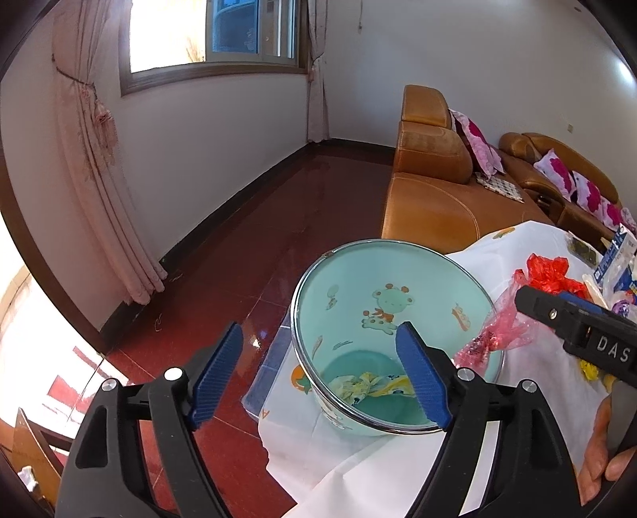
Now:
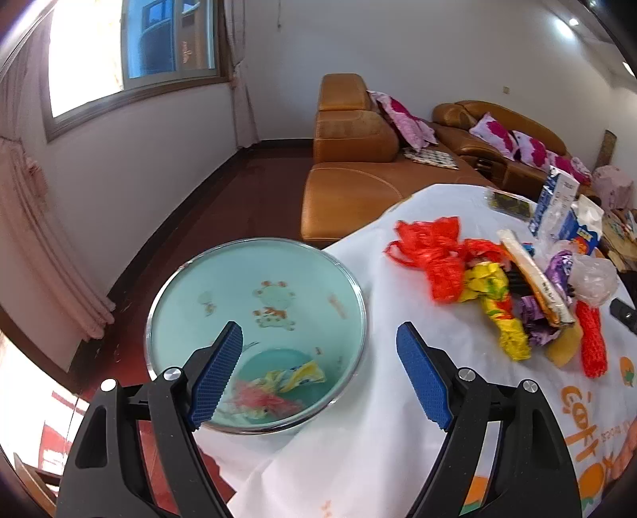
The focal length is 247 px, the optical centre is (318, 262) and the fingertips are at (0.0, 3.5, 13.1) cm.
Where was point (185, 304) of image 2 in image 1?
[317, 293]
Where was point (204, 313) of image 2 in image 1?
[326, 306]
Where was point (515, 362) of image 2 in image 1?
[587, 382]
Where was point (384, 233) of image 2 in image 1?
[502, 259]
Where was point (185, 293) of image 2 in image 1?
[321, 283]
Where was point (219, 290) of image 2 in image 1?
[345, 286]
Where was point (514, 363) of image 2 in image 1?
[587, 383]
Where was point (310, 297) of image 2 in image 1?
[430, 305]
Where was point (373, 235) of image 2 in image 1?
[489, 258]
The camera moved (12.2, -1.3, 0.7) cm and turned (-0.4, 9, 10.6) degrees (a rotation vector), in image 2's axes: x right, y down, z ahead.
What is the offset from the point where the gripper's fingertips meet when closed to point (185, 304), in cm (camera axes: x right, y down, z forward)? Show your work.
In image 1: (317, 293)
Lens distortion: too large to triangulate
Depth by eye ≈ 25.9 cm
Right of the camera ≈ -15.9 cm
Down from the camera ≈ 5.0 cm
From the fingertips = (right, down, depth) − fingertips = (-15.9, 5.0, 25.9) − (0.0, 3.5, 13.1) = (-15.9, 1.5, 12.8) cm
Between the fingers? no
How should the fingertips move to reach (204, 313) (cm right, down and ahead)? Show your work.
In image 1: (326, 306)
Lens distortion: too large to triangulate
Depth by eye ≈ 29.7 cm
Right of the camera ≈ -15.1 cm
Down from the camera ≈ 6.8 cm
From the fingertips = (right, down, depth) − fingertips = (-15.1, 6.8, 29.7) − (0.0, 3.5, 13.1) = (-15.1, 3.3, 16.6) cm
Between the fingers? no
